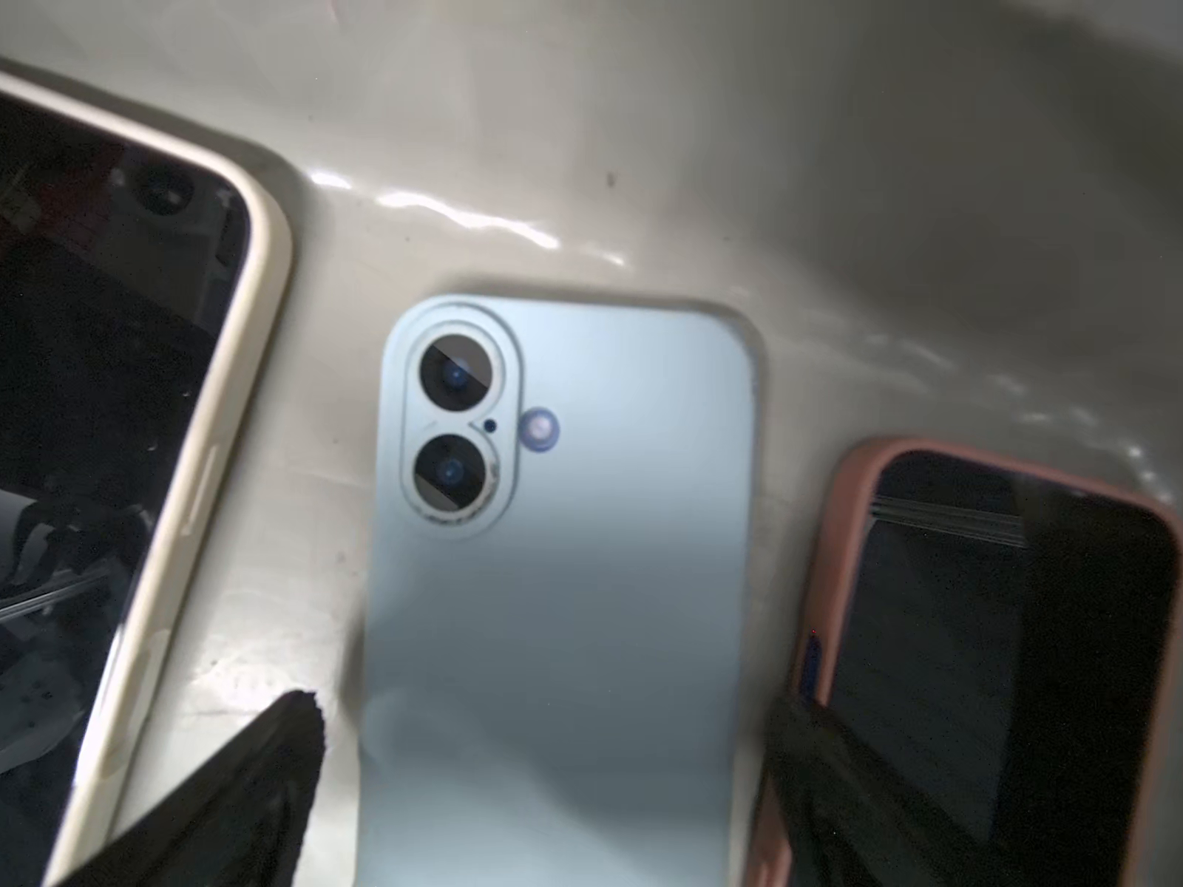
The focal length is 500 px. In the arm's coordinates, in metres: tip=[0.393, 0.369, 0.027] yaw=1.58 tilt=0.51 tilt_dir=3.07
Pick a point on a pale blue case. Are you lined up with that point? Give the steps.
Pale blue case: pixel (556, 614)
Where the gripper would land: (554, 713)
Error right in the picture: about 0.000 m
Error up in the picture: about 0.018 m
Picture right, in the arm's axes = (cos(yaw), sin(yaw)) = (cos(1.58), sin(1.58)) = (-0.009, 1.000)
Picture up, in the arm's axes = (-sin(yaw), cos(yaw)) = (-1.000, -0.009)
Move = error right * picture right + error up * picture up = 0.000 * (-0.009, 1.000) + 0.018 * (-1.000, -0.009) = (-0.018, 0.000) m
New position = tip + move = (0.393, 0.369) + (-0.018, 0.000) = (0.375, 0.369) m
Length of the move = sqrt((-0.018)^2 + 0.000^2) = 0.018 m
Lined up (within 0.02 m)? 0.018 < 0.02, so yes
